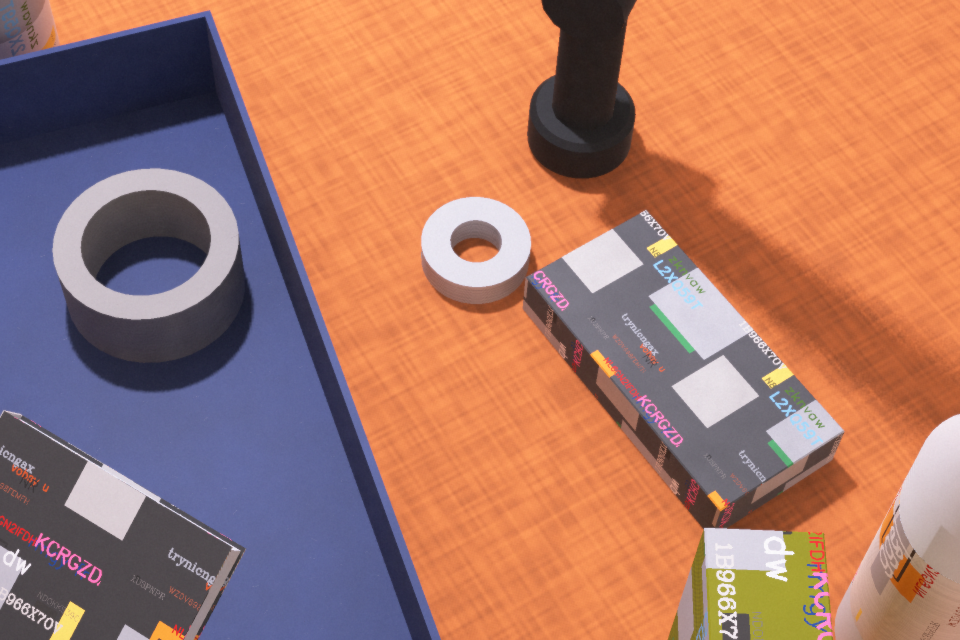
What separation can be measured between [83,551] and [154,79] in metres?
0.405

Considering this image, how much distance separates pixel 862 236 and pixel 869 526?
0.671 ft

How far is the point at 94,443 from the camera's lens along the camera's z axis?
0.996m

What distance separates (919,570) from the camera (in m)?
0.820

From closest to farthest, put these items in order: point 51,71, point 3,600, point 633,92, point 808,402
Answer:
point 3,600, point 808,402, point 51,71, point 633,92

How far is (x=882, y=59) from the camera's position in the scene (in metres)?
1.178

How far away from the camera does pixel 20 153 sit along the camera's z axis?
1106 millimetres

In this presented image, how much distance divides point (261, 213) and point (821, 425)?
0.367m

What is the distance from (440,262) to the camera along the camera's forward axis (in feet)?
3.452

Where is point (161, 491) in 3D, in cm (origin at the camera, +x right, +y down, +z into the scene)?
(-18.1, 9.8, 98.1)

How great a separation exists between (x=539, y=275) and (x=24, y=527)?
1.159 ft

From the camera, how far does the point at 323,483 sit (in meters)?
0.987

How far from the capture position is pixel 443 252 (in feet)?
3.465

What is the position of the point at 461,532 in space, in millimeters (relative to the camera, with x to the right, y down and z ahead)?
(-10, 120, 976)

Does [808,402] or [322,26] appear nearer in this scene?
[808,402]

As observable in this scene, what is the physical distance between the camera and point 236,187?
1.097 meters

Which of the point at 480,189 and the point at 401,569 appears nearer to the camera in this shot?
the point at 401,569
